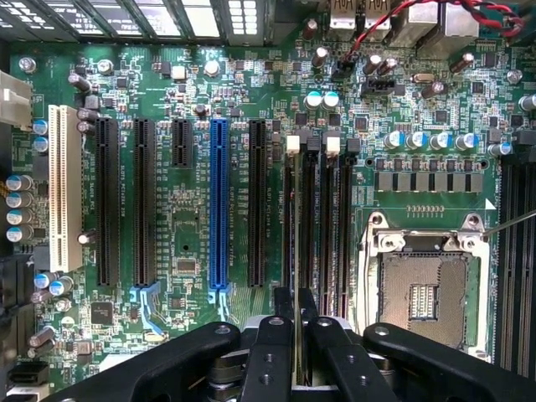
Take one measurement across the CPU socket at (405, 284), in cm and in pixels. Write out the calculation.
True size ≈ 7.7 cm
Opposite edges: (357, 284), (488, 286)
Size in pixels = √((488 − 357)² + (286 − 284)²) = 131 px
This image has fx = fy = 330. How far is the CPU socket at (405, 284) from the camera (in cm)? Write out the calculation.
Distance from the camera = focal length × true size ÷ size in pixels = 330 × 7.7 ÷ 131 = 19.4 cm
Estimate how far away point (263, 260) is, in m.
0.182
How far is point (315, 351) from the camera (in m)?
0.100
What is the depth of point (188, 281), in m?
0.186
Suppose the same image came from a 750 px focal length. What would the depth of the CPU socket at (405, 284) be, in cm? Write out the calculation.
Distance from the camera = focal length × true size ÷ size in pixels = 750 × 7.7 ÷ 131 = 44.1 cm
